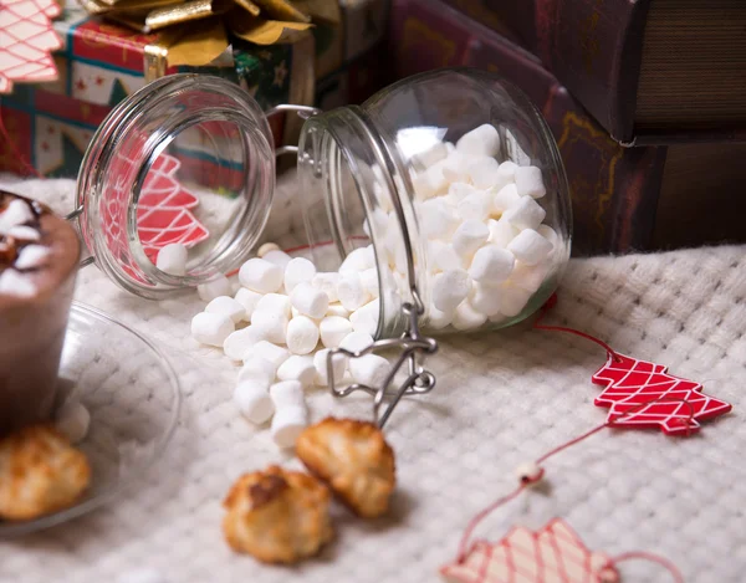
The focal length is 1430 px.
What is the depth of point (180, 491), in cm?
52.2
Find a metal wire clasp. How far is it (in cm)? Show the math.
Pixel: (407, 356)
Edges: (335, 395), (427, 337)
Span in pixels = √((427 - 335)² + (395 - 337)²) = 109 px
Physical span ≈ 4.3 cm
Distance = focal length × physical span / span in pixels = 1430 × 4.3 / 109 = 56.4 cm
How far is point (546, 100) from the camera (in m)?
0.667
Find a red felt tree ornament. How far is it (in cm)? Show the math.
Pixel: (645, 390)
Edges: (534, 326), (710, 418)
Span in pixels = √((710 - 534)² + (418 - 326)²) = 199 px
Physical span ≈ 8.0 cm
Distance = focal length × physical span / span in pixels = 1430 × 8.0 / 199 = 57.5 cm
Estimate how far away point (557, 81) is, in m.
0.659
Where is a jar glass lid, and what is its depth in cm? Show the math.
Pixel: (175, 182)
Edges: (118, 284), (233, 85)
Span in pixels = √((233 - 118)² + (284 - 85)²) = 230 px
Physical span ≈ 10.2 cm
Distance = focal length × physical span / span in pixels = 1430 × 10.2 / 230 = 63.4 cm
